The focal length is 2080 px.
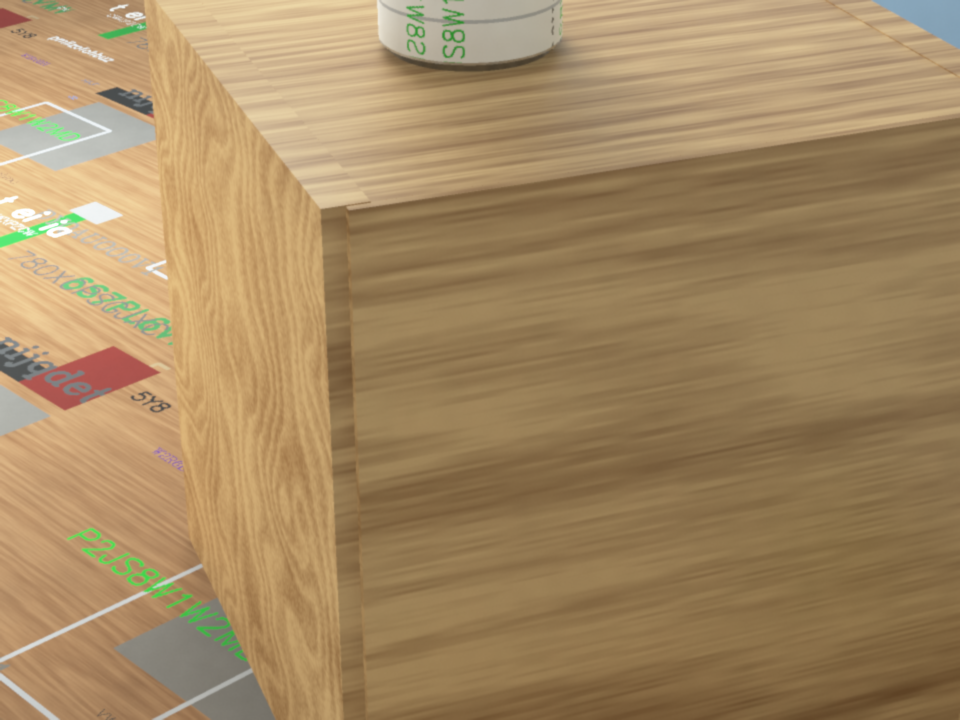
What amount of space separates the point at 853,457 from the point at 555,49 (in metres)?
0.201

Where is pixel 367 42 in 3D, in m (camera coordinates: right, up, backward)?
(-0.046, 0.129, -0.843)

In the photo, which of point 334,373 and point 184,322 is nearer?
point 334,373

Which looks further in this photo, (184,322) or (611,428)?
(184,322)

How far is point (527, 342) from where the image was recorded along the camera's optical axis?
0.738 meters

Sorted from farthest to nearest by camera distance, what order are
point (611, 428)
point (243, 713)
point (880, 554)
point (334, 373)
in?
point (243, 713)
point (880, 554)
point (611, 428)
point (334, 373)

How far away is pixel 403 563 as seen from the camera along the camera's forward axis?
76.0cm

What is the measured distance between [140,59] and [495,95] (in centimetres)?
96.2

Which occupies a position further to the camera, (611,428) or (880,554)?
(880,554)

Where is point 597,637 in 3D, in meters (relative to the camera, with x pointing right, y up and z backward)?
(0.046, -0.108, -0.809)

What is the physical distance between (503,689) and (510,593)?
0.044m

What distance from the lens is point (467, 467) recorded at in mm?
752

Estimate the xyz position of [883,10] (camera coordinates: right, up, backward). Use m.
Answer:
(0.170, 0.147, -0.875)

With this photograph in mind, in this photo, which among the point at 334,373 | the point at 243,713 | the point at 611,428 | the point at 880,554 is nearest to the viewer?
the point at 334,373

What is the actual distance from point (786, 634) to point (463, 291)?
0.225m

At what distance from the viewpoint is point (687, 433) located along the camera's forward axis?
781 mm

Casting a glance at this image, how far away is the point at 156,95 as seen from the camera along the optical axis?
0.928 m

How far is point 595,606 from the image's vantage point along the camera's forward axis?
2.630ft

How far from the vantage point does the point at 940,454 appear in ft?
2.728

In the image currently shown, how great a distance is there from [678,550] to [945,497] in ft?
0.393

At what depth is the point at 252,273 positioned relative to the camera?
0.804 m

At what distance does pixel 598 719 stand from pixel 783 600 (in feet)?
0.290

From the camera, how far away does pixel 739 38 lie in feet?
2.772
